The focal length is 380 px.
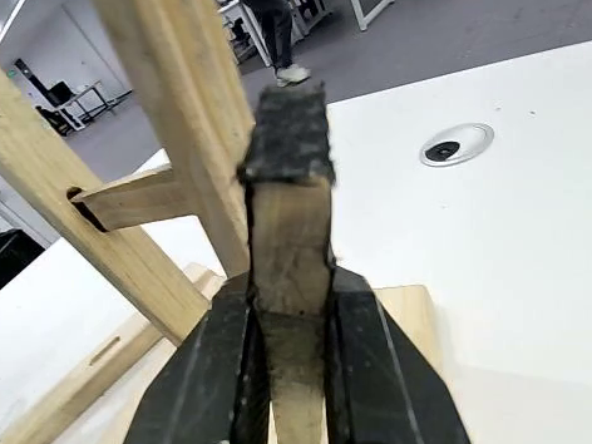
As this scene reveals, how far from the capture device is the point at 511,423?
15.8 cm

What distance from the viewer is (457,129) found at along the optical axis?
344 millimetres

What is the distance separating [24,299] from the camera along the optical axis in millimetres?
582

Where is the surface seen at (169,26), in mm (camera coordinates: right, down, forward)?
(-36, -56, 116)

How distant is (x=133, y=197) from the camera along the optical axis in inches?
7.61

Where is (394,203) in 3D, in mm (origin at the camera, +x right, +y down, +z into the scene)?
(80, -14, 311)

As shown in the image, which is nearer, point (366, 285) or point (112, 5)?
point (366, 285)

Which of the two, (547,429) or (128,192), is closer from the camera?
(547,429)

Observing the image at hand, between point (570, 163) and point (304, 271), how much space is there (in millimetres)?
262

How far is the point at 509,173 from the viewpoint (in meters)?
0.273

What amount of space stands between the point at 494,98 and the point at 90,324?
0.467 m

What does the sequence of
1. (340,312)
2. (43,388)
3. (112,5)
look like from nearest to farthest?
1. (340,312)
2. (112,5)
3. (43,388)

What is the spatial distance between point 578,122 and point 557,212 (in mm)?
93

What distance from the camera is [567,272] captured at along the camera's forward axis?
197mm

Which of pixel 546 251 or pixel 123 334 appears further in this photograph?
pixel 123 334

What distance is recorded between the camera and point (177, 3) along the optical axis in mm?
119

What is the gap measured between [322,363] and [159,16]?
10.3cm

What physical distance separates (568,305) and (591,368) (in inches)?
1.33

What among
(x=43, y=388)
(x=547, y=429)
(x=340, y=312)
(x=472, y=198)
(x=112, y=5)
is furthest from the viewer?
(x=43, y=388)

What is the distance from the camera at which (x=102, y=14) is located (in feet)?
0.371

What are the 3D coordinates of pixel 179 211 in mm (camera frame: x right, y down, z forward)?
(-55, -5, 181)

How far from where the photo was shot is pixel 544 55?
1.176 feet

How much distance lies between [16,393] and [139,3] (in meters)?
0.437
